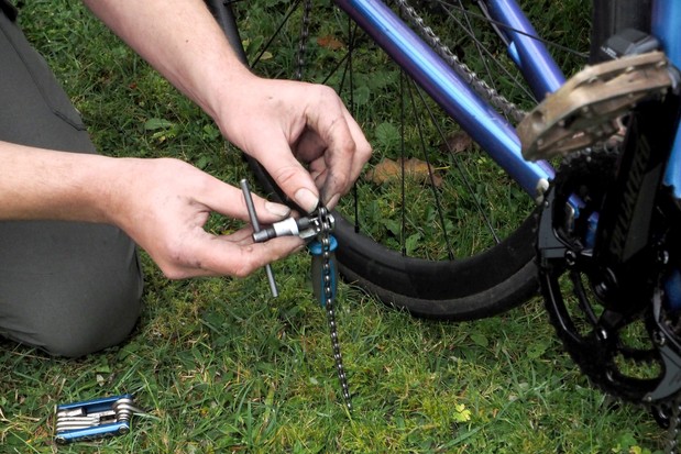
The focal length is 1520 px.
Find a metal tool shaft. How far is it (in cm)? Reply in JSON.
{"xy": [256, 230], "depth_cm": 118.8}
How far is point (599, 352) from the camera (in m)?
1.197
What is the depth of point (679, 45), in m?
1.128
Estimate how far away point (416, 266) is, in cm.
147.5
